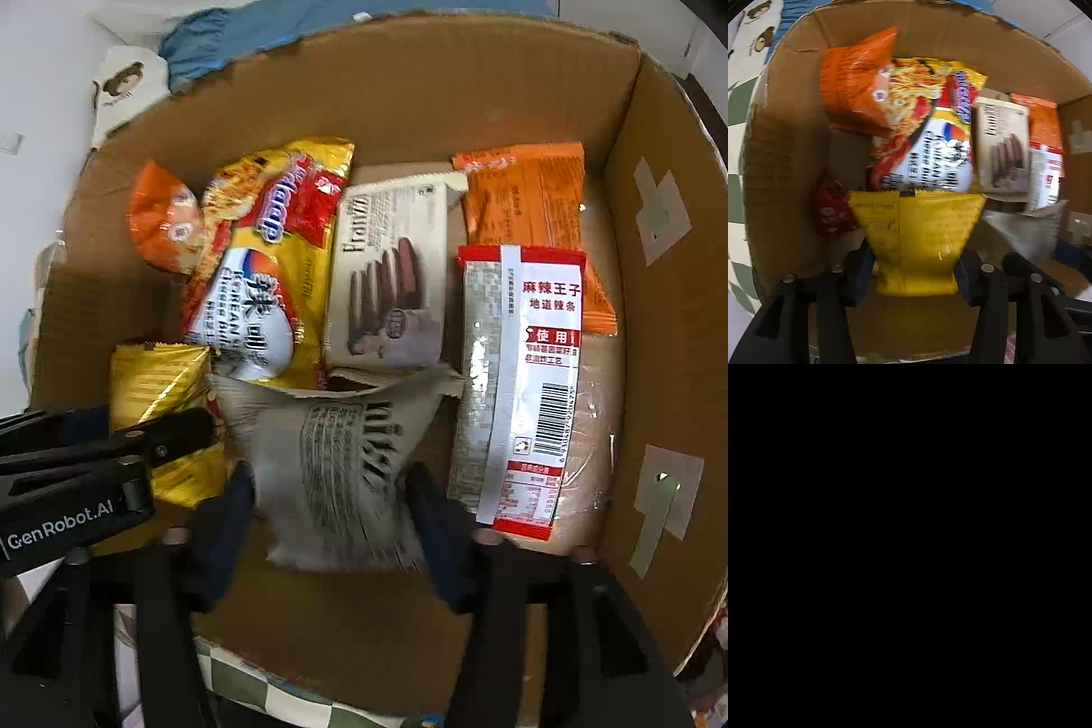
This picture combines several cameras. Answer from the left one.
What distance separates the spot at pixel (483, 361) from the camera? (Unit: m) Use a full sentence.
The camera is separated from the spot at pixel (483, 361) by 0.150 m.
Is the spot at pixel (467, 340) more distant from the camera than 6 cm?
Yes
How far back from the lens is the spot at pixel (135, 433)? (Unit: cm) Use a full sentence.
The estimated depth of the spot at pixel (135, 433) from the camera is 10.4 cm.
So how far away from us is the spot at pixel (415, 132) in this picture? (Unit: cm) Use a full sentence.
The depth of the spot at pixel (415, 132) is 16.5 cm.
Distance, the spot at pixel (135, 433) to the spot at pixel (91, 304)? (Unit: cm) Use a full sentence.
The real-world distance between the spot at pixel (135, 433) and the spot at pixel (91, 304) is approximately 14.9 cm.
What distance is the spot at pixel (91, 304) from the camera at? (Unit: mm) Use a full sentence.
Along the camera's viewing axis, the spot at pixel (91, 304) is 183 mm out.
